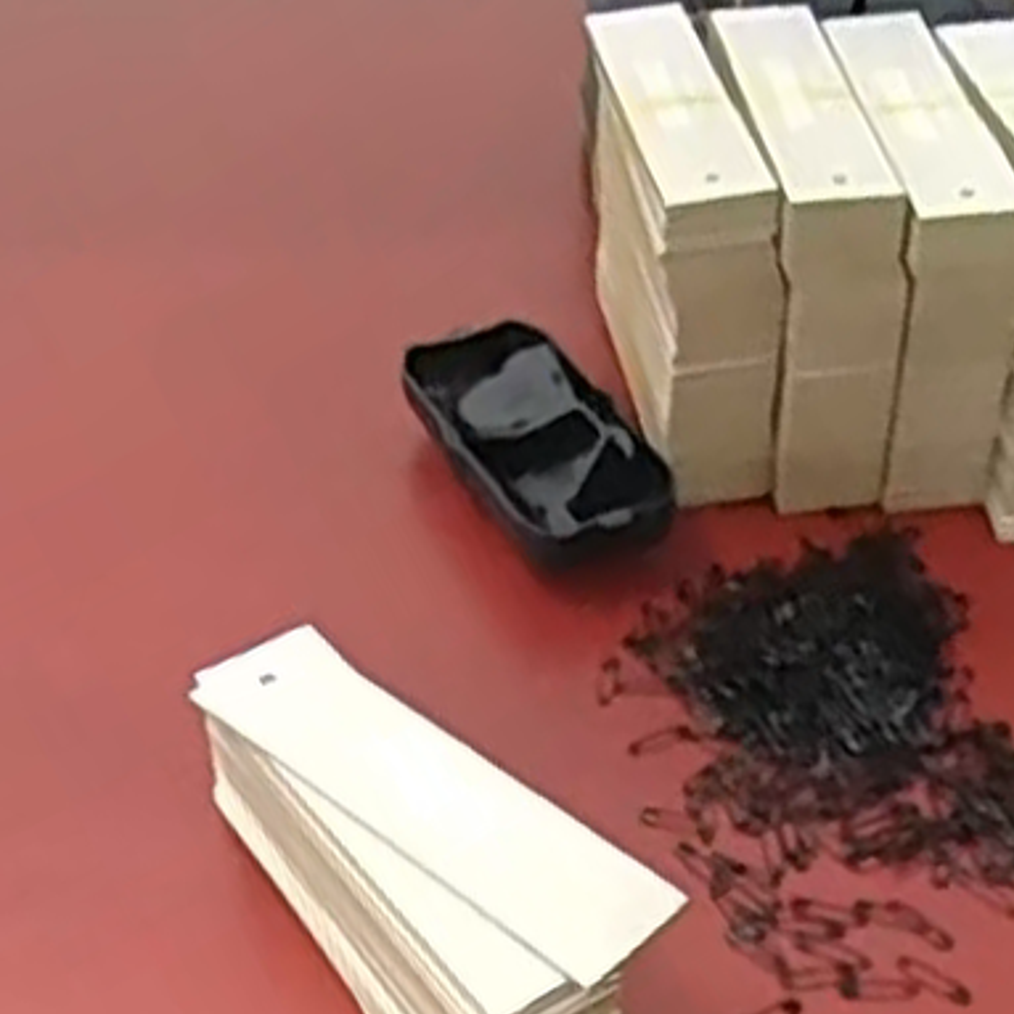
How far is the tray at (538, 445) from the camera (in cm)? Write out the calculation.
Edge pixels: (447, 336), (627, 548)
Physical span ≈ 8.6 cm
Span in pixels = √((627 - 447)² + (548 - 336)²) = 278 px
Focal length ≈ 1720 px
Distance = focal length × physical span / span in pixels = 1720 × 8.6 / 278 = 53.2 cm
